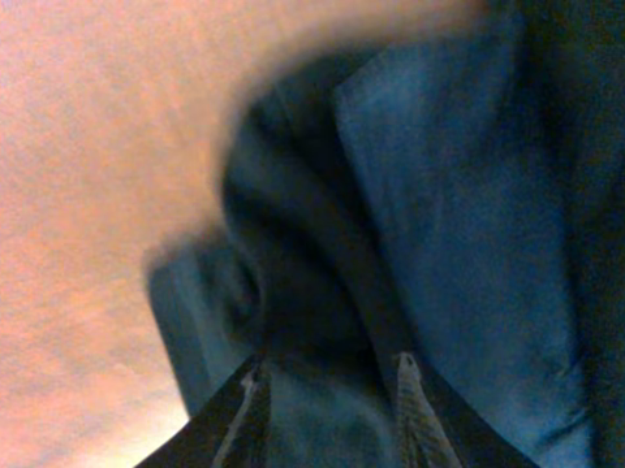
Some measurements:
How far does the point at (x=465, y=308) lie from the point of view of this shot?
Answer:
Around 14.1 centimetres.
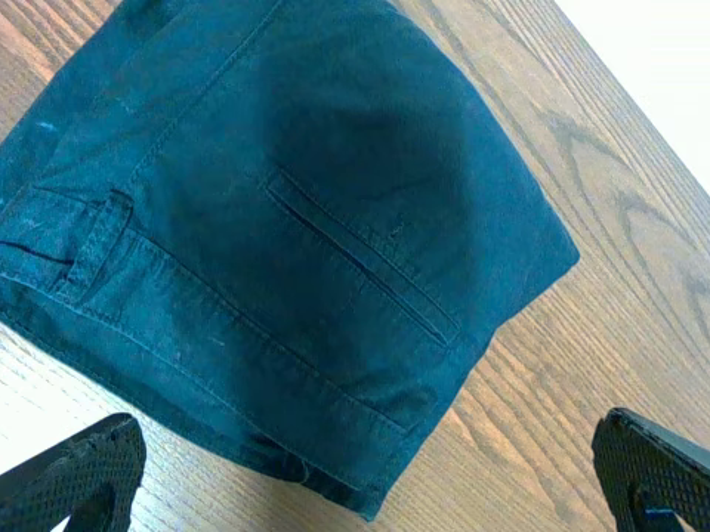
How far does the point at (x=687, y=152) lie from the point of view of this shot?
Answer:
Around 43.6 centimetres.
